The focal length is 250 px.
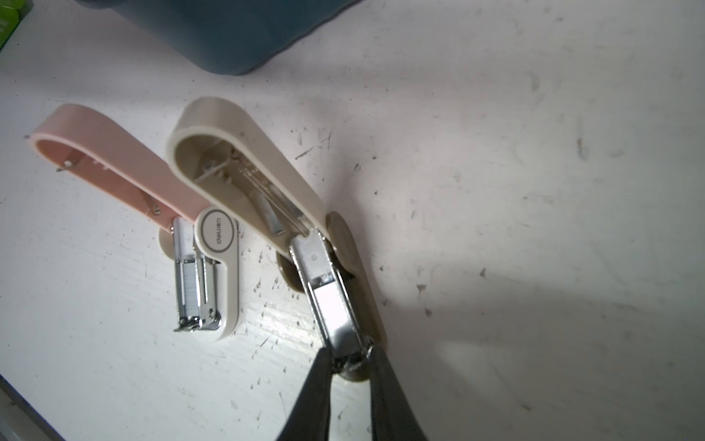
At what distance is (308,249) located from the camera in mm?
100

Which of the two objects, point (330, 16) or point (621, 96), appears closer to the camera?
point (621, 96)

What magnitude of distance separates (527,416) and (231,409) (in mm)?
135

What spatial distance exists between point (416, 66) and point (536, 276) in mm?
100

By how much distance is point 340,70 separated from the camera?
131 mm

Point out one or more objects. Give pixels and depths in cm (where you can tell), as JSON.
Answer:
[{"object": "pink stapler", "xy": [115, 160], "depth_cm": 9.2}, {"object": "beige stapler", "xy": [266, 152]}, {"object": "white table", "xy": [495, 152], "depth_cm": 10.4}]

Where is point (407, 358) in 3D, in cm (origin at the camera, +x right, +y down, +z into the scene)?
(2.4, 5.7, 10.6)

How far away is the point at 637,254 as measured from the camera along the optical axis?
87 mm

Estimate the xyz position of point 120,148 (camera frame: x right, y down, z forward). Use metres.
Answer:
(-0.088, -0.024, 0.095)

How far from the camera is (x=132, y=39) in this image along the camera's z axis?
0.19 m

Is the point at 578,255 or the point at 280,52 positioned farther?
the point at 280,52

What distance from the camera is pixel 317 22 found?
0.13 metres

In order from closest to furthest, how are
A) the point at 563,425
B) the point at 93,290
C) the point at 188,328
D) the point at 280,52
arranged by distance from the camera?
the point at 563,425, the point at 188,328, the point at 280,52, the point at 93,290

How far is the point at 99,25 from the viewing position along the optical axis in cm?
20.7

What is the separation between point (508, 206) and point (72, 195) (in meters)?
0.29

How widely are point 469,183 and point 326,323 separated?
8.1 centimetres

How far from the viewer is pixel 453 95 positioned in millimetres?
112

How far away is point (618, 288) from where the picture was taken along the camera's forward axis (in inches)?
3.44
